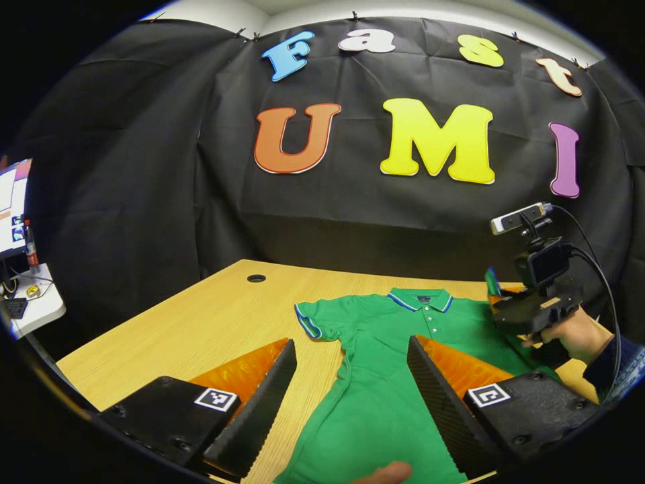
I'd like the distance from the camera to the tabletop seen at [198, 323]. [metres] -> around 0.352 m
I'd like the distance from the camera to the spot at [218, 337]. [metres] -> around 0.322 m
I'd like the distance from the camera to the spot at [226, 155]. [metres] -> around 0.648 m
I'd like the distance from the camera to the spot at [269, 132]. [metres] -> around 0.617 m
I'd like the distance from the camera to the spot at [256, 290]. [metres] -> around 0.511 m
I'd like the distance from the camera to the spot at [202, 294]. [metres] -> around 0.461 m
